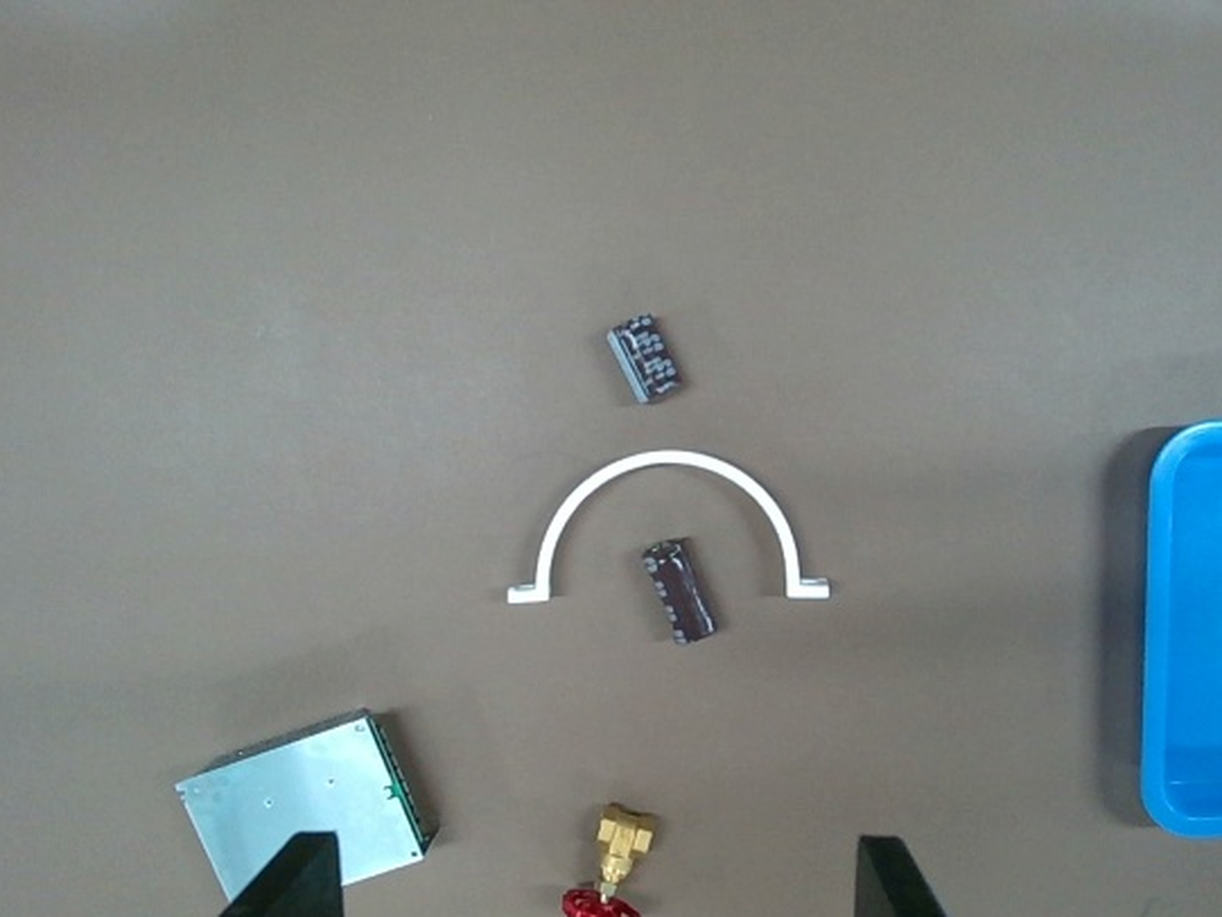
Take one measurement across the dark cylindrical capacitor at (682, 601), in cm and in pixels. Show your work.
True size ≈ 6.2 cm
Edges: (662, 544), (696, 639)
Size in pixels = √((696 - 662)² + (639 - 544)²) = 101 px
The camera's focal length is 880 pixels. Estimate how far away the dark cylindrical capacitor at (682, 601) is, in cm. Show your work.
Depth = focal length × true size / size in pixels = 880 × 6.2 / 101 = 54.0 cm
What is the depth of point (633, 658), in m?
0.569
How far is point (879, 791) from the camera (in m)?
0.581
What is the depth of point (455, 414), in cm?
54.7
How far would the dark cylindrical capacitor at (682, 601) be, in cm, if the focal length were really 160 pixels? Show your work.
Depth = focal length × true size / size in pixels = 160 × 6.2 / 101 = 9.8 cm
